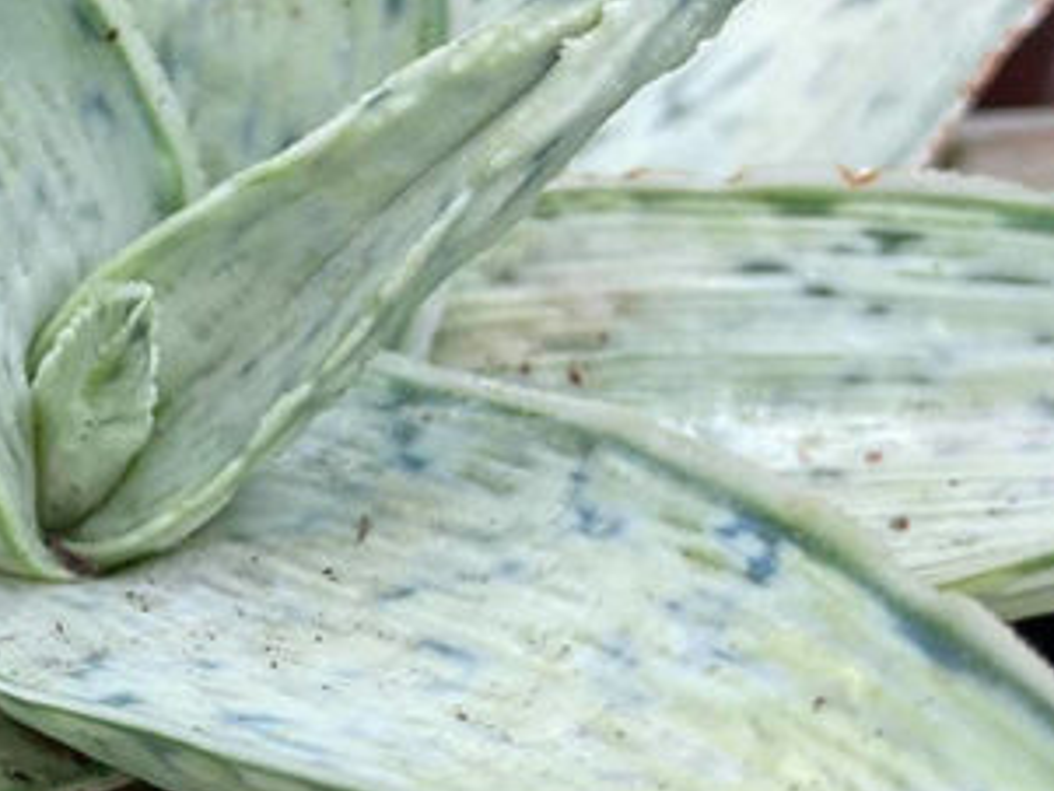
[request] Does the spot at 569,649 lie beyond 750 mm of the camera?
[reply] No
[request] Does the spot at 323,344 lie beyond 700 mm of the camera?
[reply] No
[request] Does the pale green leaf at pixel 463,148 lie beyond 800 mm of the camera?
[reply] No
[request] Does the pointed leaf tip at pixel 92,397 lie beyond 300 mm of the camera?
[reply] Yes
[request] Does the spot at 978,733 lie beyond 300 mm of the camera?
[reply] Yes
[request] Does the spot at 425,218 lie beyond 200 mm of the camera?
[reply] Yes
